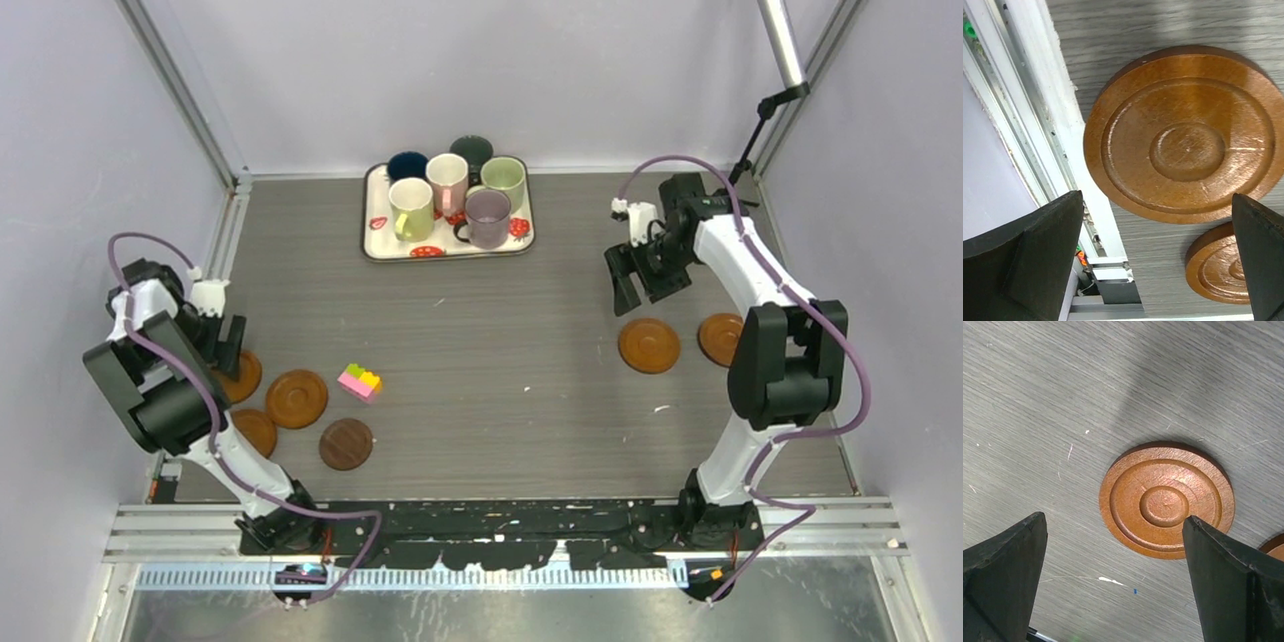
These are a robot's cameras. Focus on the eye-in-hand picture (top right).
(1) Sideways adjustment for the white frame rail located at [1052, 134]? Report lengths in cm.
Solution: Approximately 6.3cm to the left.
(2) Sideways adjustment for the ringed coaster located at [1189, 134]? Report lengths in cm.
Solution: Approximately 1.7cm to the right.
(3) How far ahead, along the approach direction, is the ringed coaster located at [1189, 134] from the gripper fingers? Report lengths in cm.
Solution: Around 2.4cm to go.
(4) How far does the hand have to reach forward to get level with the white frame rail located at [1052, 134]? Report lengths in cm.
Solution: The white frame rail located at [1052, 134]: 4.2cm.
